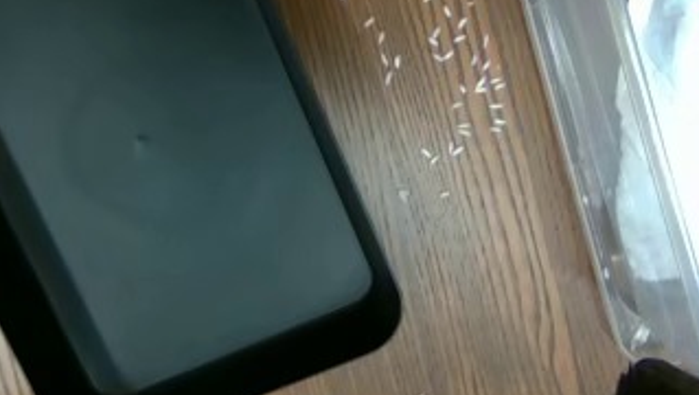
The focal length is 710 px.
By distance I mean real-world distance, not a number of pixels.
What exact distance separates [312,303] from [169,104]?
0.131 meters

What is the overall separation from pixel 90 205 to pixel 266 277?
0.101 m

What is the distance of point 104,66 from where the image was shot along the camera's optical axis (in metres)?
0.351

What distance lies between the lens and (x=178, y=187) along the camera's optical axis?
14.53 inches

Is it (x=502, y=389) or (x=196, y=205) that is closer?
(x=196, y=205)

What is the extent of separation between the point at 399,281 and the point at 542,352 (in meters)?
0.088

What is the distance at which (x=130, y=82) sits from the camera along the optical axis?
13.93 inches

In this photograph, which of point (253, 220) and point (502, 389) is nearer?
point (253, 220)

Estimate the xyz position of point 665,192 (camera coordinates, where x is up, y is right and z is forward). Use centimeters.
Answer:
(0.3, 12.3, 29.2)

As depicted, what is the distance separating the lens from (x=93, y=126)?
35.8 centimetres

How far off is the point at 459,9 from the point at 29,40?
21.9 centimetres

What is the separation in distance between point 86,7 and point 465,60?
0.195 meters

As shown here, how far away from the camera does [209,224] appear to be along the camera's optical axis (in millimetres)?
375

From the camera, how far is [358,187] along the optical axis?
1.240 ft

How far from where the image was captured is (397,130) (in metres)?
0.372

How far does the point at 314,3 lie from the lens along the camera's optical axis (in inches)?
13.91

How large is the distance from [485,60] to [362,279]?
0.132 metres

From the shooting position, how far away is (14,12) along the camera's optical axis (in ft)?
1.117

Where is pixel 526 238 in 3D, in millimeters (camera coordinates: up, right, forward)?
(-21, 93, 392)

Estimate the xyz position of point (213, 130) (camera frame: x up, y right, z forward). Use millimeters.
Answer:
(35, -71, 363)

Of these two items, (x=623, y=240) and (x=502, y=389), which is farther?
(x=502, y=389)
